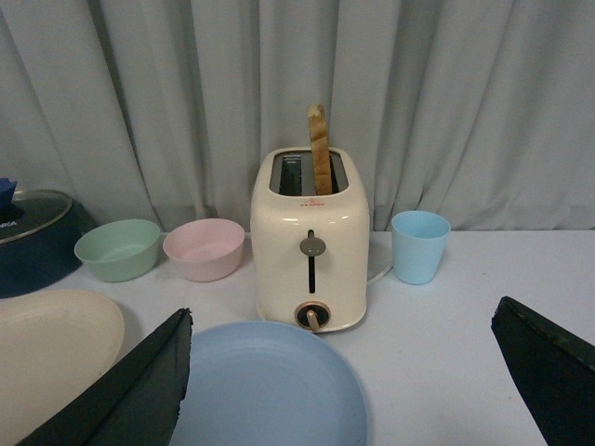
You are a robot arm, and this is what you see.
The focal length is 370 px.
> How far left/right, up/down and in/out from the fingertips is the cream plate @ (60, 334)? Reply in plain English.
The fingertips need to go 28.7 centimeters to the left, 25.5 centimeters down and 23.3 centimeters forward.
